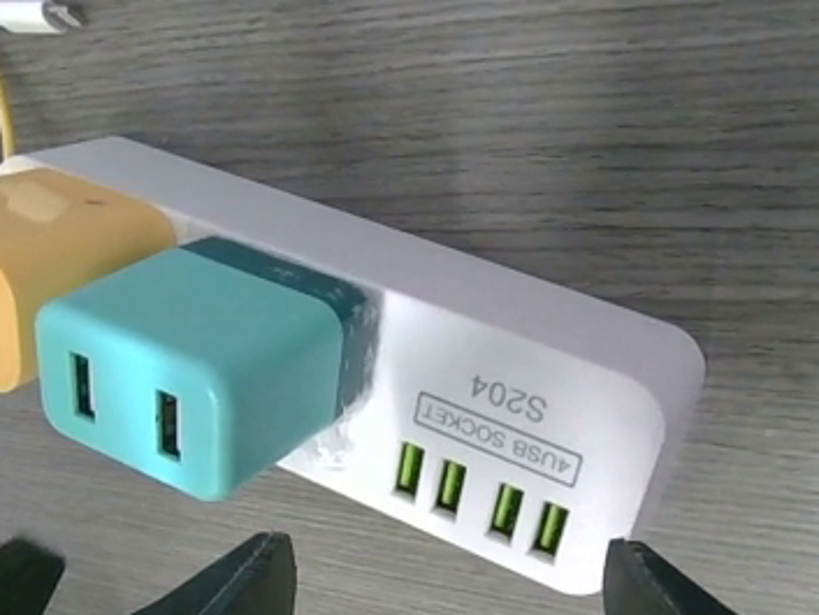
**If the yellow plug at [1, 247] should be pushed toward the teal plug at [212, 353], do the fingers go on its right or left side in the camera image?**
left

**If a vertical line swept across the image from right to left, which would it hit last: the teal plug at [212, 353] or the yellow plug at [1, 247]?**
the yellow plug

